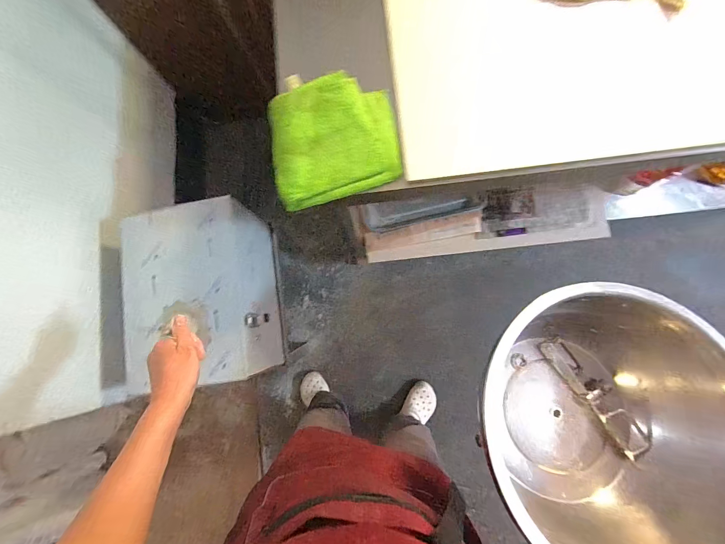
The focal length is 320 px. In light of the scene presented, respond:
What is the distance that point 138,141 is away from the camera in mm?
1246

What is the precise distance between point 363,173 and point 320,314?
97.5 cm

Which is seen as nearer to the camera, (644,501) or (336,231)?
(644,501)

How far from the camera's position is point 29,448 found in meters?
1.137

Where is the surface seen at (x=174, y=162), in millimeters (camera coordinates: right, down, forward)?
(-814, -473, 1390)

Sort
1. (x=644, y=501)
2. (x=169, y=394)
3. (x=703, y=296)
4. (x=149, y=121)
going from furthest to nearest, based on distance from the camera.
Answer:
(x=703, y=296) → (x=149, y=121) → (x=644, y=501) → (x=169, y=394)

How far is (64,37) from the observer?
106.4 centimetres

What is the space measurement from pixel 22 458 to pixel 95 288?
0.746 m

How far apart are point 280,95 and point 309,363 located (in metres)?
1.089

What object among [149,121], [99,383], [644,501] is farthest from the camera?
[149,121]

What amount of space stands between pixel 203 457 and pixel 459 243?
4.378ft

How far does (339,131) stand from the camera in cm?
54.5

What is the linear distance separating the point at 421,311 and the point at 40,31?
1590 millimetres

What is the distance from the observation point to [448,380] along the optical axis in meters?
1.297

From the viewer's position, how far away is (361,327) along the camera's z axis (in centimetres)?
139.6

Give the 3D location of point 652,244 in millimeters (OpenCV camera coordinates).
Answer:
(1192, -114, 1318)

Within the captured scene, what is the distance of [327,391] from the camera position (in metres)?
1.309

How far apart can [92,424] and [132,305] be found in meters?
0.926

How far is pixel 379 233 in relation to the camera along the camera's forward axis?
3.675 ft

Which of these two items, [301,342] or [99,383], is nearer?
[99,383]

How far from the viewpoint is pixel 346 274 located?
4.646 feet

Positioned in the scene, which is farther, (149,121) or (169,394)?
(149,121)

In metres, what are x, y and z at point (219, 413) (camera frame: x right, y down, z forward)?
(-0.609, 0.600, 1.363)
